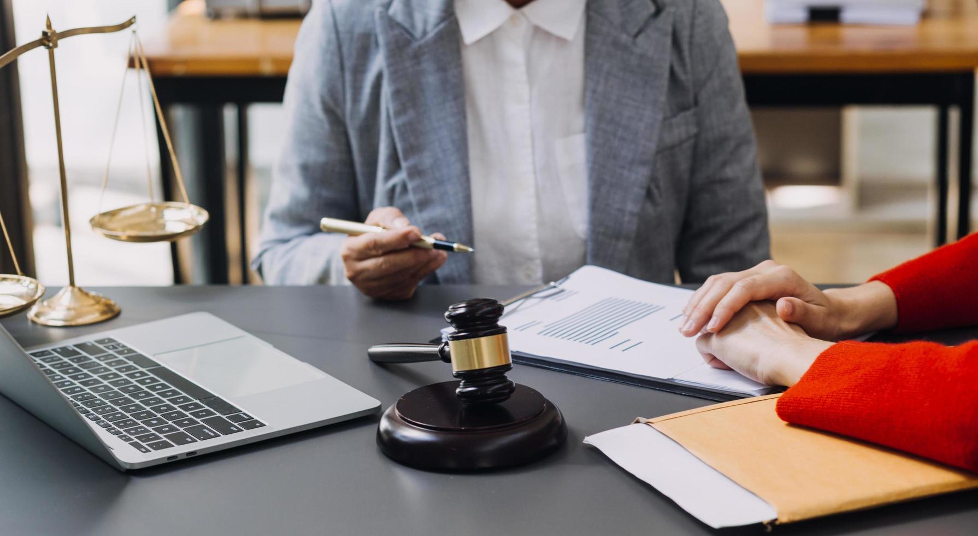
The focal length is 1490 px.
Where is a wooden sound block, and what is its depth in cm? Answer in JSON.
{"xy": [469, 430], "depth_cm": 107.5}
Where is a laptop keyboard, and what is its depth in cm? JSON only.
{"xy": [138, 397], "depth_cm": 119.0}
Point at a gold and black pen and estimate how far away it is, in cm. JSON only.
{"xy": [366, 229], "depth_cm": 149.4}
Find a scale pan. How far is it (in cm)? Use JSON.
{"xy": [151, 221], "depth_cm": 146.0}
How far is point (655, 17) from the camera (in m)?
1.769
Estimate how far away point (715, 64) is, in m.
1.777
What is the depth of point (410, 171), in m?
1.721
